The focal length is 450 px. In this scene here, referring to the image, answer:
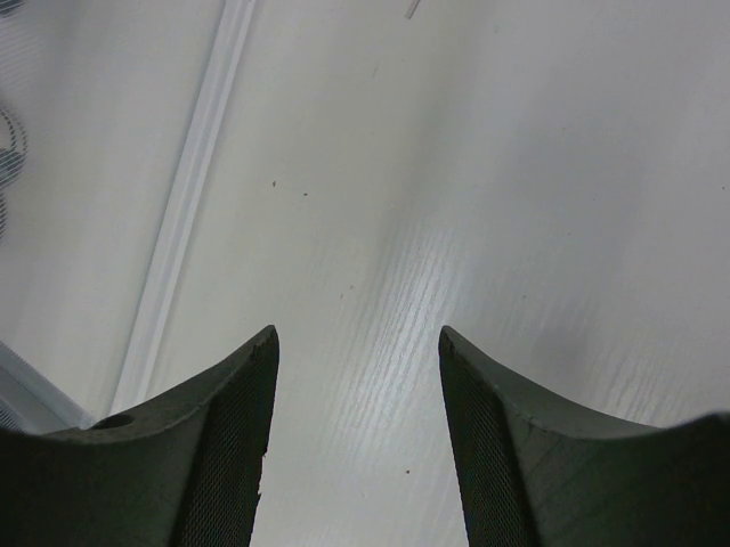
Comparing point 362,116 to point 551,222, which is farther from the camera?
point 362,116

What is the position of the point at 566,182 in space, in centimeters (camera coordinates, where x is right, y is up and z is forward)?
(9.2, 4.2, 20.1)

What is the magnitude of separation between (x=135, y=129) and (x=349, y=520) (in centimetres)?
30.4

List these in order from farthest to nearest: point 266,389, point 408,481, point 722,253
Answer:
1. point 408,481
2. point 722,253
3. point 266,389

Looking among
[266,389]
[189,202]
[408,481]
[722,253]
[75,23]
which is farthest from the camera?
[75,23]

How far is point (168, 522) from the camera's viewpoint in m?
0.07

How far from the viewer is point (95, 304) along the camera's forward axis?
33.5cm

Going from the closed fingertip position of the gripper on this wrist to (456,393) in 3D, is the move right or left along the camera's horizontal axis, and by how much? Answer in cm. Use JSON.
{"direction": "right", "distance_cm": 2.7}

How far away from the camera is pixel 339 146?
25.3cm

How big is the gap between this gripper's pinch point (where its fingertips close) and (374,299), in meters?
0.09

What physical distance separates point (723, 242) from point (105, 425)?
21.5 centimetres

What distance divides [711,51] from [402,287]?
16.4 centimetres

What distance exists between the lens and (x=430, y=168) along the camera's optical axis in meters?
0.23

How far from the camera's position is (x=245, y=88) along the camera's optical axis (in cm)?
28.6

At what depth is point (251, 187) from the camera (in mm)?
278

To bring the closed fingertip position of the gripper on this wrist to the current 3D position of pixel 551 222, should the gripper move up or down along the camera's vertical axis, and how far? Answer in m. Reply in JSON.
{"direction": "up", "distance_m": 0.044}

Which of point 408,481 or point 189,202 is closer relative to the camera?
point 408,481

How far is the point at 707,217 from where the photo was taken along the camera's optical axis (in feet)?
0.58

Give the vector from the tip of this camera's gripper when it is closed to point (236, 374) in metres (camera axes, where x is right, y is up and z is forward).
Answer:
(-0.027, -0.002, -0.047)

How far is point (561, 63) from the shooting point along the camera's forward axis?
20.5cm

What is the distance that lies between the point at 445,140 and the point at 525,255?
7.1cm

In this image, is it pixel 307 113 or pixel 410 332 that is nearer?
pixel 410 332

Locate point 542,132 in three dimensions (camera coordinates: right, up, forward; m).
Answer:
(0.084, 0.066, 0.206)

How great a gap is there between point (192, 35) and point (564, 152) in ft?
0.86

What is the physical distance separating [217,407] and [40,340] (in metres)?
0.36

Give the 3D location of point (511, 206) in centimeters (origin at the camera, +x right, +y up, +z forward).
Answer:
(7.0, 3.2, 21.0)

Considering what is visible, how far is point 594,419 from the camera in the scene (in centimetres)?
7.4
